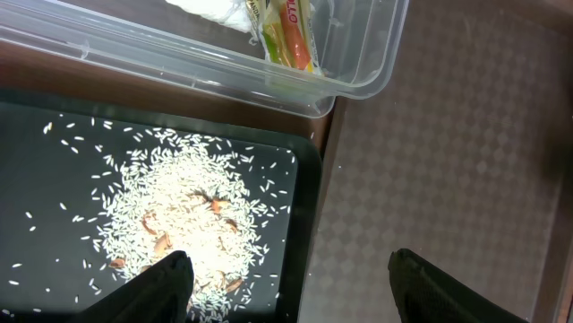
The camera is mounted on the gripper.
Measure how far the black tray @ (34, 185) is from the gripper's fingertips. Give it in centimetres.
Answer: 23.1
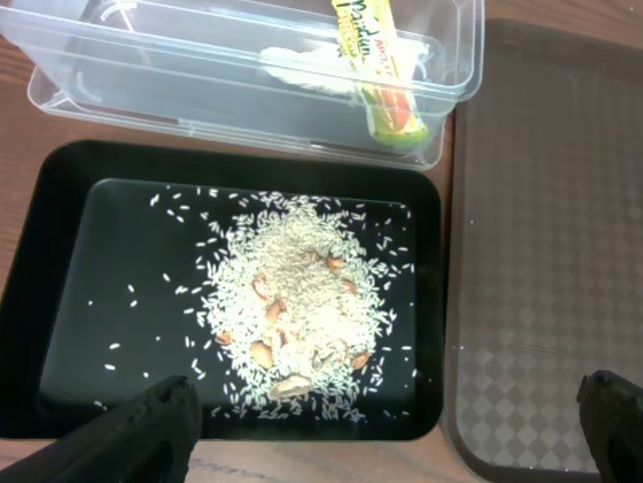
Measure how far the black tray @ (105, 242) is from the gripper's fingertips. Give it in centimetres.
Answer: 29.5
